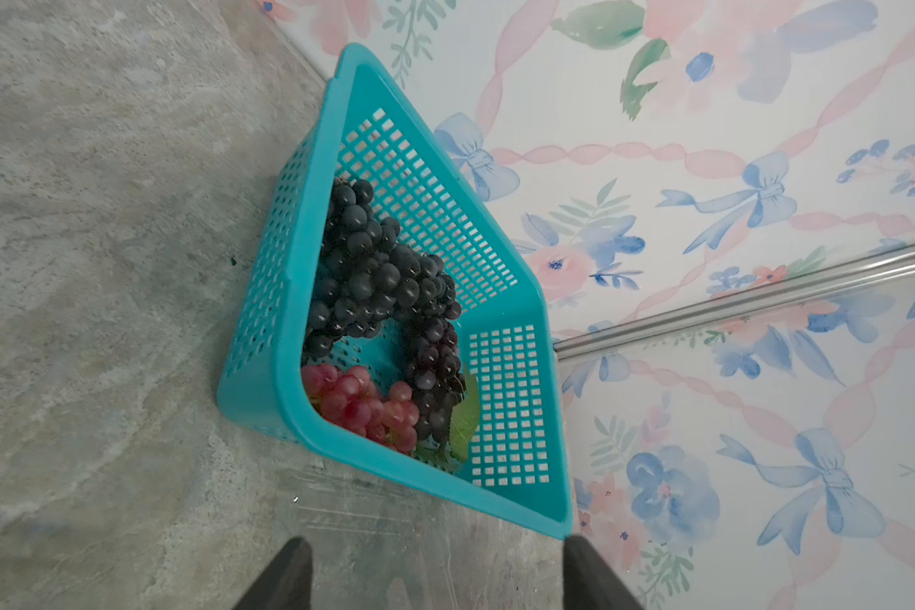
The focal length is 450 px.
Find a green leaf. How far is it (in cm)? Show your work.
Location: (605, 24)
Endpoints: (564, 33), (643, 17)
Span in pixels = √((643 - 564)² + (33 - 17)²) = 81 px
Physical span ≈ 7.6 cm
Distance = focal length × physical span / span in pixels = 450 × 7.6 / 81 = 42.2 cm
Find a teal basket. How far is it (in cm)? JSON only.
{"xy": [372, 140], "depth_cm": 35.3}
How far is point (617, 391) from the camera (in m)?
0.86
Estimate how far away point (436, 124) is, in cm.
52.1
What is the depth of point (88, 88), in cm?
24.5
